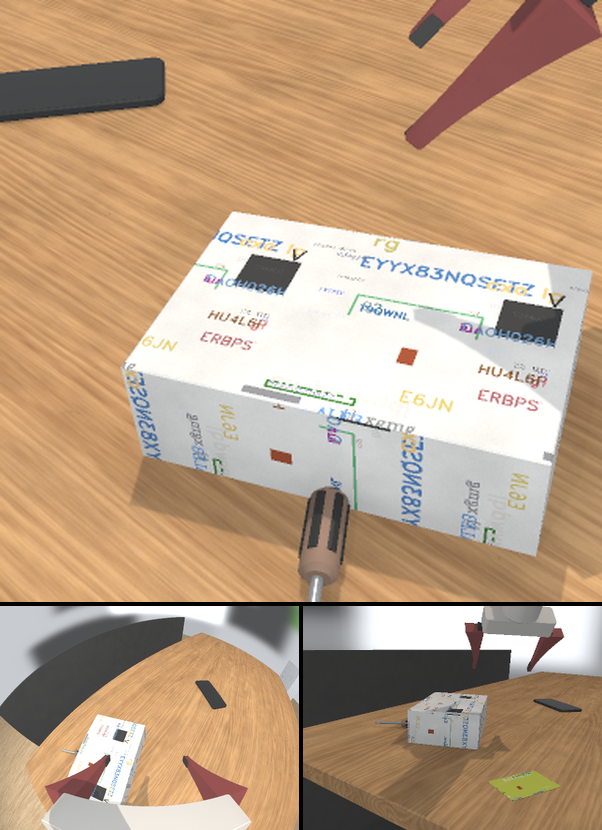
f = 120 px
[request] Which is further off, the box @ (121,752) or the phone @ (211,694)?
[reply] The phone
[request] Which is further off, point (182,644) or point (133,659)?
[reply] Point (133,659)
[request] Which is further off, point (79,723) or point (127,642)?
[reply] Point (127,642)
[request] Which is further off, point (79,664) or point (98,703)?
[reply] Point (79,664)
